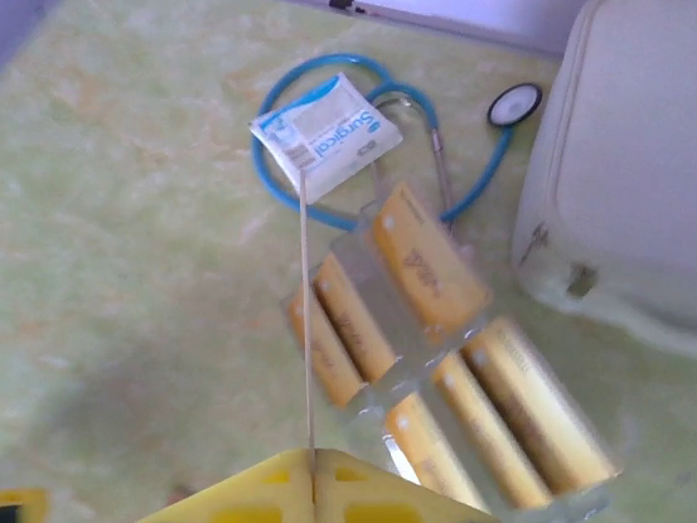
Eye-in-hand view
How wide is the blue-white packet from the gripper's point of view, in millimeters? A rough figure will do.
95 mm
Please identify which of the blue stethoscope and the large white case is nearest the camera.
the large white case
